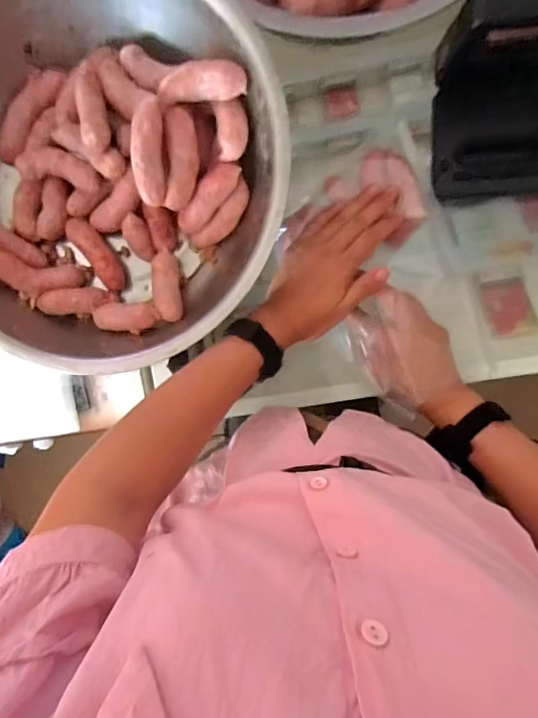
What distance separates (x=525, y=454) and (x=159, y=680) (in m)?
0.39

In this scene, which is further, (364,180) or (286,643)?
(364,180)

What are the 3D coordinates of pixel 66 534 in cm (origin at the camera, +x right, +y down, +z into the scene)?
(-12.6, 10.9, 26.4)

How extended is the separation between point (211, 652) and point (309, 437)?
0.25m

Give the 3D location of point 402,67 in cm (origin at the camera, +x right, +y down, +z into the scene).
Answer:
(22.4, -48.7, 86.1)

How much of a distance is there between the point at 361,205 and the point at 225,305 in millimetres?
182

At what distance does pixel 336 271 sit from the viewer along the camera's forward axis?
0.47 meters

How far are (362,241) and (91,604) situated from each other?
15.71 inches

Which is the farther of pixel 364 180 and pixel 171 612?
pixel 364 180

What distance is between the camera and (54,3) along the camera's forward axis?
0.48 meters

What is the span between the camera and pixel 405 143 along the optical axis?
52.3 centimetres

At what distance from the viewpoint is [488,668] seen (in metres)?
0.17

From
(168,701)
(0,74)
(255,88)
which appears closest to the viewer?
(168,701)

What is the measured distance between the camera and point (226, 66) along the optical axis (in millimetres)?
453

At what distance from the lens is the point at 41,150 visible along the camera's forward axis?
1.652 feet

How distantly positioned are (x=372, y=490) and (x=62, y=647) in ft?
0.62

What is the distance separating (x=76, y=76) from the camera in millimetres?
486

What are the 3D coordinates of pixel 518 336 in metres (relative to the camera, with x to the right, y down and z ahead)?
(0.330, -0.024, 0.635)

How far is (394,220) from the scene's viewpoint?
501 mm

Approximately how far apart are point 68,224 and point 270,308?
10.01 inches

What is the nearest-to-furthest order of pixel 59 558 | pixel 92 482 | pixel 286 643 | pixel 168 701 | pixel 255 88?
pixel 168 701 < pixel 286 643 < pixel 59 558 < pixel 92 482 < pixel 255 88

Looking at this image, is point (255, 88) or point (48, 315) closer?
point (255, 88)

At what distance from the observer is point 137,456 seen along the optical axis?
339mm
